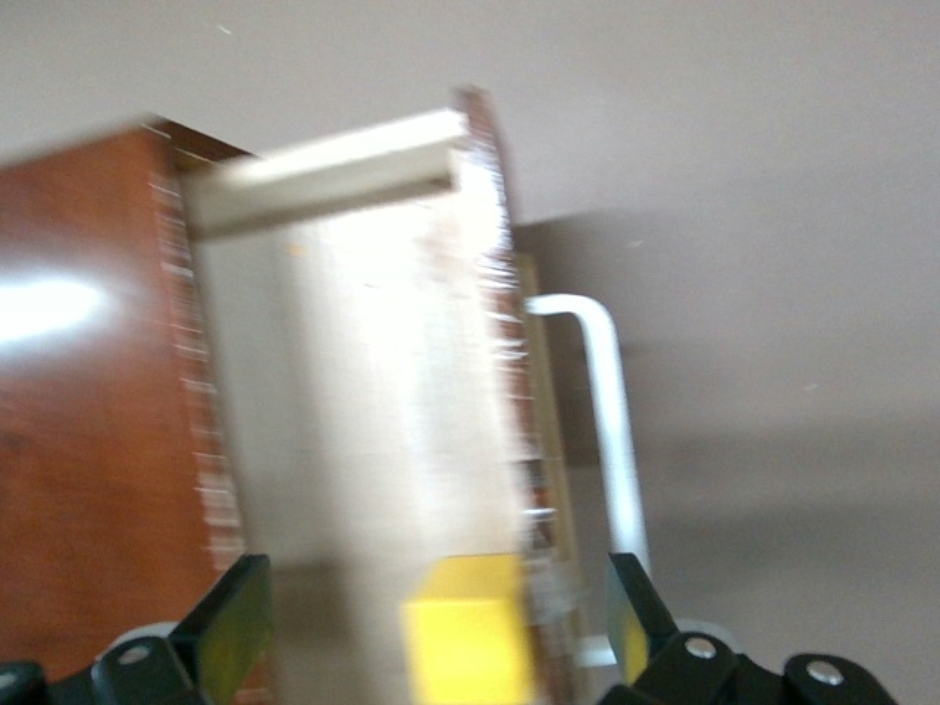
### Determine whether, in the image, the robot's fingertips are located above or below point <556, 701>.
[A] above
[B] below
[A]

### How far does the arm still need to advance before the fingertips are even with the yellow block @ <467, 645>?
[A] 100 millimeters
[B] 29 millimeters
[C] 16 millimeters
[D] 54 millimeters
[D]

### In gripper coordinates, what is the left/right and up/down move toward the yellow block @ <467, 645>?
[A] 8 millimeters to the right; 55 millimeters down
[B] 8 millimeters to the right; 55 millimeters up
[A]

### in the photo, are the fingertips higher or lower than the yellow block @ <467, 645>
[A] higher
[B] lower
[A]

